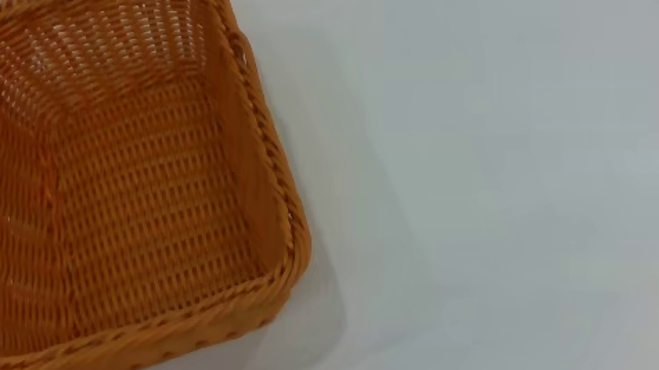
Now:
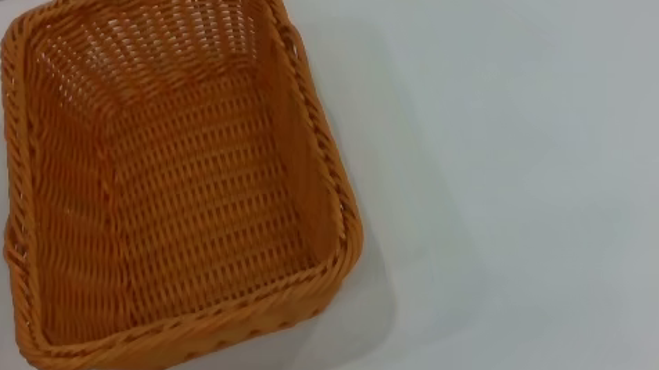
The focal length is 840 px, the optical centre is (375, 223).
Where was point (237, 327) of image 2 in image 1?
[182, 338]
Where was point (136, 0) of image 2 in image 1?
[82, 5]
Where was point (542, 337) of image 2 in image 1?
[489, 345]
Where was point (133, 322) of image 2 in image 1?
[75, 333]
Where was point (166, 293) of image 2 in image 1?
[110, 303]
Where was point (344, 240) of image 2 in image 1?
[291, 249]
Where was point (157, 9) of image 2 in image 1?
[103, 14]
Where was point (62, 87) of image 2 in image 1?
[5, 93]
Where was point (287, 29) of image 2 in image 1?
[236, 37]
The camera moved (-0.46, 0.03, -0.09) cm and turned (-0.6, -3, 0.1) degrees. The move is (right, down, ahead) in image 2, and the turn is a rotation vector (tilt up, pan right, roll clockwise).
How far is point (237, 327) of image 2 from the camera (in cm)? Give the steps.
Same point in image 1: (182, 338)
Lens distortion: small
With the camera's turn undone = (182, 338) rotated by (0.6, 3, -0.1) degrees = (228, 328)
Shift in x = 228 - 237 = -9 px, too small to triangulate
Depth by eye ≈ 46.4 cm
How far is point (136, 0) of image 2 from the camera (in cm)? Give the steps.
Same point in image 1: (82, 5)
Lens distortion: small
With the camera's turn undone = (82, 5) rotated by (0.6, 3, -0.1) degrees = (129, 0)
Shift in x = 129 - 136 = -7 px, too small to triangulate
Depth by eye ≈ 64.4 cm
